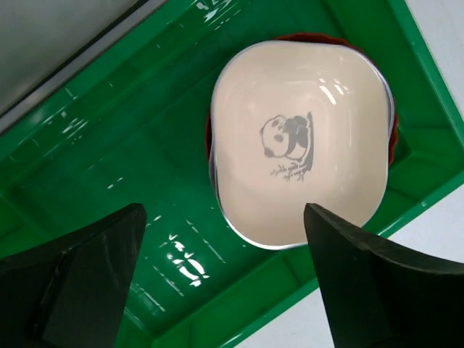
<question>Does the green bin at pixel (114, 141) lie left or right of the jaws? Tell me briefly.</question>
<answer>Going by the photo, left.</answer>
<question>Along the tool's pointing axis, how far past the tip is the green bin (centimetres)? Tell me briefly.</question>
<answer>10.6 cm along the approach axis.</answer>
